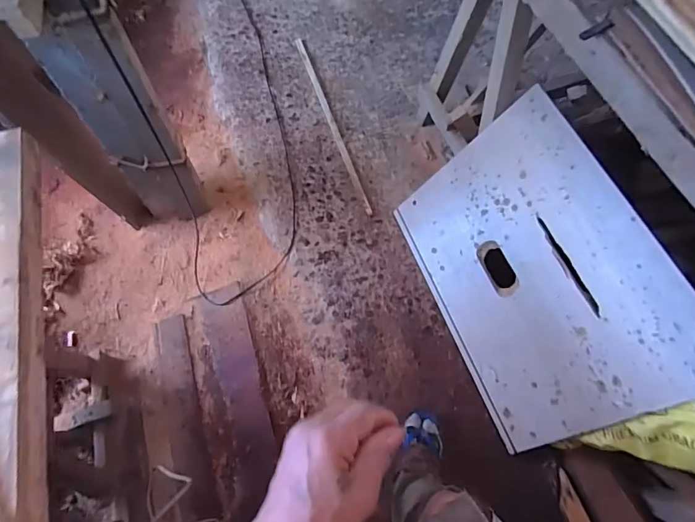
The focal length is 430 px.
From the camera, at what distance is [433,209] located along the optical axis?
136.5cm

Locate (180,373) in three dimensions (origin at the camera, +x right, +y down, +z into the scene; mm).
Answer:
(-522, 352, 1342)

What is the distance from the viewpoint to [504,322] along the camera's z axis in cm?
119.3

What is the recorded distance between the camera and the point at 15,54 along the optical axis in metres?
1.067

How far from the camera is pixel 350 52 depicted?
188.5 centimetres

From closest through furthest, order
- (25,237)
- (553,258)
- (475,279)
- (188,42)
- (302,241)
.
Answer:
(25,237) < (553,258) < (475,279) < (302,241) < (188,42)

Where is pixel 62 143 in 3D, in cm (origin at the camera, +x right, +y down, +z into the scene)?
(-83.1, -34.2, 125.0)

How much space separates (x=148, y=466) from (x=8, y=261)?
0.885m

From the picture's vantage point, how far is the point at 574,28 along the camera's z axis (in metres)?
0.820

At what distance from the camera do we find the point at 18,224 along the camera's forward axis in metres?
0.608

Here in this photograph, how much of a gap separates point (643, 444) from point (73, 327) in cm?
170.8

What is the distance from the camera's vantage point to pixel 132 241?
157.3 centimetres

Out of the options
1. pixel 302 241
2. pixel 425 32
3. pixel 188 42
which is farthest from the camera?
pixel 188 42

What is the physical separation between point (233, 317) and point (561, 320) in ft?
3.178

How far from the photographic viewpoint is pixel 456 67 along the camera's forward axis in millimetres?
1357

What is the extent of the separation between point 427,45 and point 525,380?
4.835 ft

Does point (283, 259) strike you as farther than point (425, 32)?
No

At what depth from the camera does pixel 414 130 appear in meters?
1.655

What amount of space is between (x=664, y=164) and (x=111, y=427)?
1493 millimetres

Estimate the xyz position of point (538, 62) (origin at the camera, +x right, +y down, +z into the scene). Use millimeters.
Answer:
(793, -827, 1782)

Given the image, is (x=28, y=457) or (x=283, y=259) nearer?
(x=28, y=457)

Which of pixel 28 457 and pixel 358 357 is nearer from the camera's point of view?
pixel 28 457

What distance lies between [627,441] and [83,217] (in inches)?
73.00
